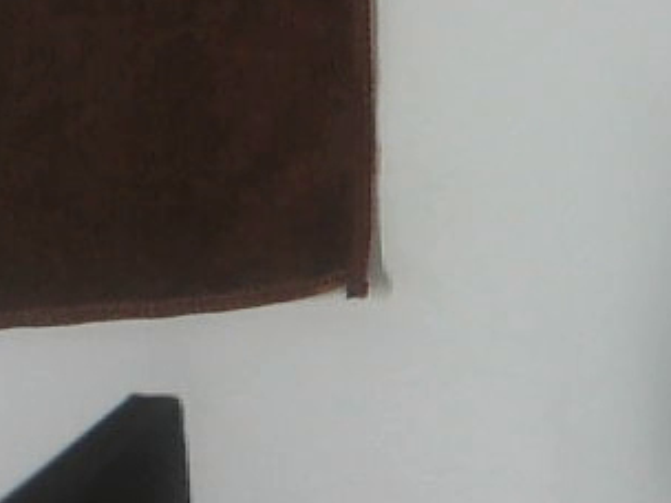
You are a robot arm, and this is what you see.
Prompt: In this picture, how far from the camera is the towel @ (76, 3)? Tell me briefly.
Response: The depth of the towel @ (76, 3) is 33.7cm.

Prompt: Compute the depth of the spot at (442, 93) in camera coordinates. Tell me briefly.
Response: The distance from the camera to the spot at (442, 93) is 29.3cm.

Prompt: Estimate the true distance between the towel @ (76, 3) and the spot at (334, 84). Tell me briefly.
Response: The direct distance between the towel @ (76, 3) and the spot at (334, 84) works out to 8.8cm.

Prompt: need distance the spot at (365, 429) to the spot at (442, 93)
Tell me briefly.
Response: The direct distance between the spot at (365, 429) and the spot at (442, 93) works out to 9.0cm.

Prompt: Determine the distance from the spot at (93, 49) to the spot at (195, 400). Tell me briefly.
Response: Measured in 3D, the distance from the spot at (93, 49) to the spot at (195, 400) is 10.8cm.

